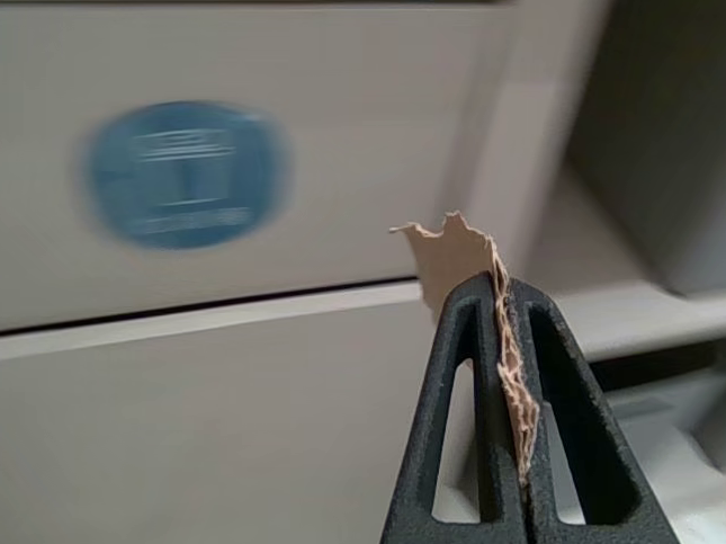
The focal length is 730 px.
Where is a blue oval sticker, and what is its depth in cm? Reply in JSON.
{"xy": [187, 159], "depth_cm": 36.6}
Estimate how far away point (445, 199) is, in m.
0.453
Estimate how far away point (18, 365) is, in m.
0.421
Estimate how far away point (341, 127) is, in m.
0.382
